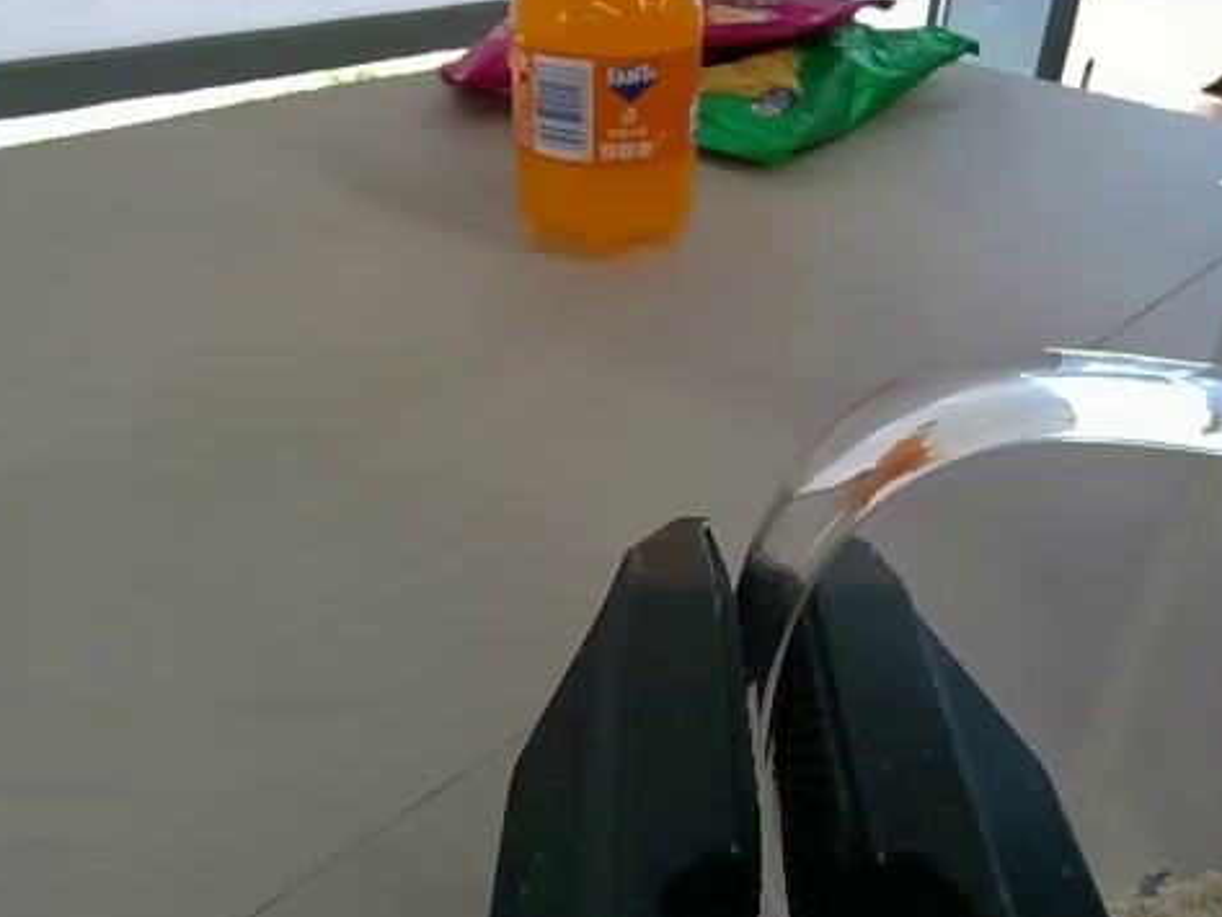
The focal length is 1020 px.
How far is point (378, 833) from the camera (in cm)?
15.8
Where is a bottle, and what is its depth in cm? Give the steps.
Pixel: (608, 6)
Edge pixels: (512, 46), (698, 46)
Size in pixels = 698 - 512 = 186 px
True size: about 6.0 cm
Distance from the camera = focal length * true size / size in pixels = 1020 * 6.0 / 186 = 32.9 cm
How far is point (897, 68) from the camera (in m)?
0.50
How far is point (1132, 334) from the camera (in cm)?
31.2
